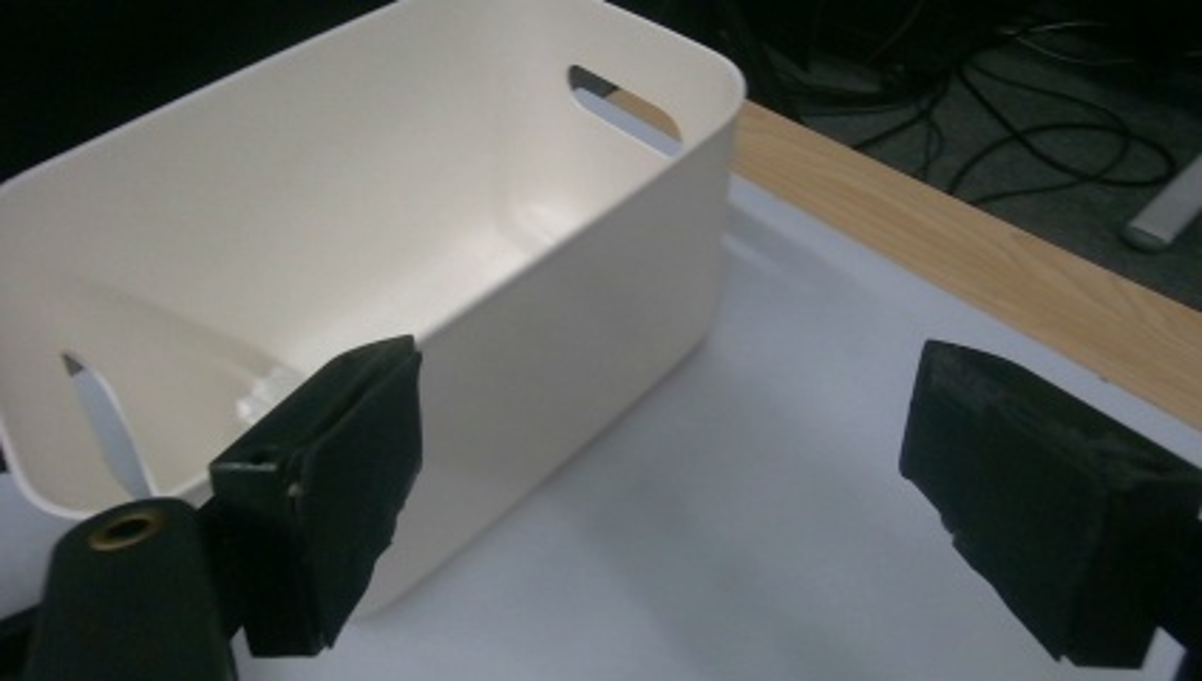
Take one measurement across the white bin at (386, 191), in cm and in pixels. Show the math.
Actual span ≈ 22.7 cm
Edges: (278, 58), (490, 520)
Apparent span = √((490 − 278)² + (520 − 58)²) = 508 px
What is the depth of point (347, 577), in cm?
7.1
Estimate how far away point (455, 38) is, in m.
0.319
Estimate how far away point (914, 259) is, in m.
0.388
